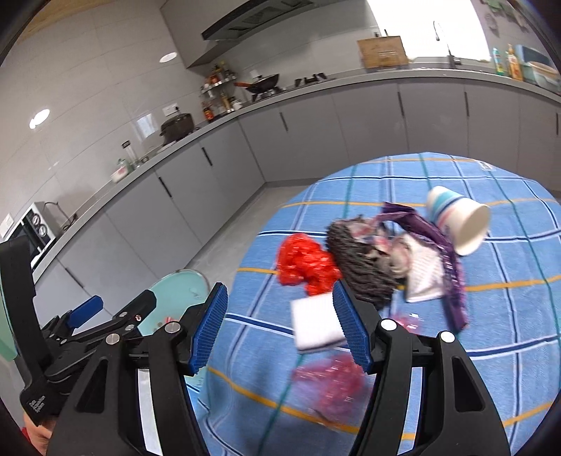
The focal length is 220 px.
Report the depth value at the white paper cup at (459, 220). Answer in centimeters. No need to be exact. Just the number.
18

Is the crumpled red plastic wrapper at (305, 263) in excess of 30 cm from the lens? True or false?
false

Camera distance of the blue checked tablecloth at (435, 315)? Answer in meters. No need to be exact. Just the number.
0.17

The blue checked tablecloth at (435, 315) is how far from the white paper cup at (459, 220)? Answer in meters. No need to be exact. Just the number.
0.11

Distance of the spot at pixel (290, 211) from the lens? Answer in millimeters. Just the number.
396

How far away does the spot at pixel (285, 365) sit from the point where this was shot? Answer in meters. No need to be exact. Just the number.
0.18

